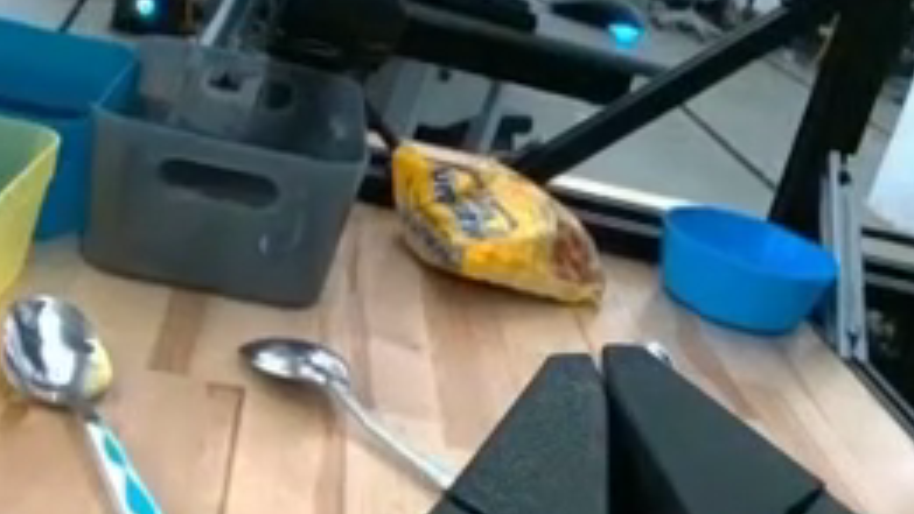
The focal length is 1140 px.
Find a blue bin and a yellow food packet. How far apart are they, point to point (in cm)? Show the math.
Blue bin: at (751, 274), depth: about 69.8 cm
Yellow food packet: at (495, 229), depth: about 66.0 cm
Difference in the image plane: about 16.0 cm
Depth difference = 69.8 - 66.0 = 3.8 cm
Distance = sqrt(difference in the image plane^2 + depth difference^2) = sqrt(16.0^2 + 3.8^2) = 16.4 cm
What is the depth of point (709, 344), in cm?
68.0
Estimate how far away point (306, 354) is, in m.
0.512
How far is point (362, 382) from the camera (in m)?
0.520
